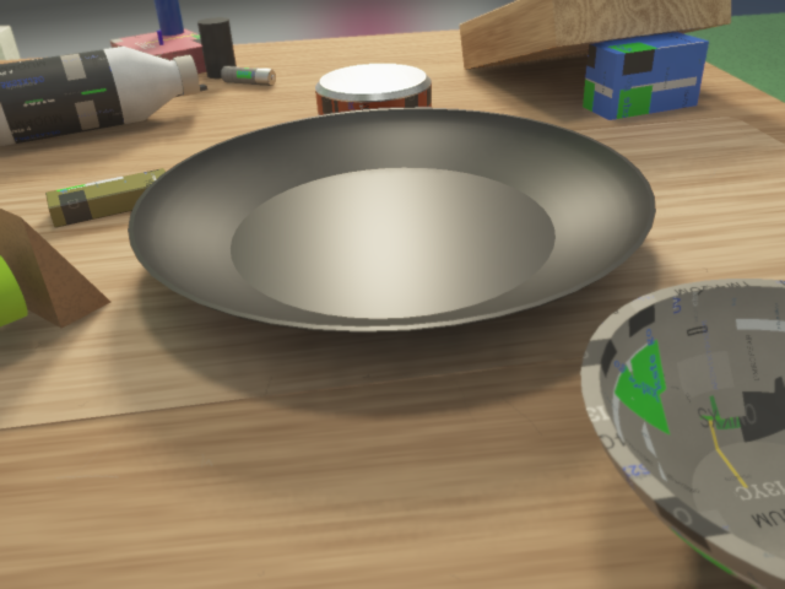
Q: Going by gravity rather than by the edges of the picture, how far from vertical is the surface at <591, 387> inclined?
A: Roughly 90°.
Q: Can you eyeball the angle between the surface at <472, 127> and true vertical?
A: Roughly 56°.
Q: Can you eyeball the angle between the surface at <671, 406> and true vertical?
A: Roughly 42°.
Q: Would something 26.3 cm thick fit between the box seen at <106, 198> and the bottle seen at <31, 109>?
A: No.
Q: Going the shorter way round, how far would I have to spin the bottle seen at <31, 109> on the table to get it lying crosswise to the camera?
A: Roughly 26°.
